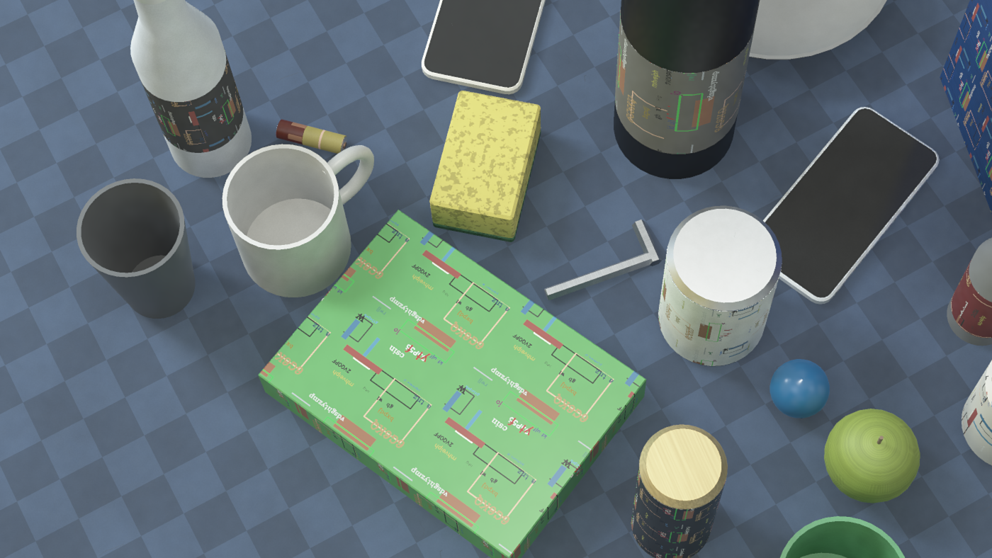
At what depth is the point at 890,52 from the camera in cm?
136.9

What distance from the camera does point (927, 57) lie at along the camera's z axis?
1.37 meters

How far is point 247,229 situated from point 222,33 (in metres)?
0.17

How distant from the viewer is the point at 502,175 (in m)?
1.29

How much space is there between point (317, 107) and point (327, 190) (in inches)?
3.80

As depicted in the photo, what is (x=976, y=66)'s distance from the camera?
1278 mm

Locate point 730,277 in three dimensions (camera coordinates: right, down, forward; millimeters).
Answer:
(150, -1, 1183)

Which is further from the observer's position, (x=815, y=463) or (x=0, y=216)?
(x=0, y=216)

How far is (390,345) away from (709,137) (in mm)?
264

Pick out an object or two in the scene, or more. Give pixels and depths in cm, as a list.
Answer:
- hex key (613, 269): 129.8 cm
- mug (291, 212): 132.7 cm

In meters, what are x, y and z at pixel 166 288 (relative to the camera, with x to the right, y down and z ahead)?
(-0.222, 0.006, 1.250)

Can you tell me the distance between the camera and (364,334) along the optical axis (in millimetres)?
1254

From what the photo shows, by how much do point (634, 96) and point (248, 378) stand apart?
329mm

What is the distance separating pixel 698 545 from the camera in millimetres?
1201

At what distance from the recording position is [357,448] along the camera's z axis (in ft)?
4.02

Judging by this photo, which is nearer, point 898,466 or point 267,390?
point 898,466

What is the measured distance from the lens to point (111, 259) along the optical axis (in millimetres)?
1276
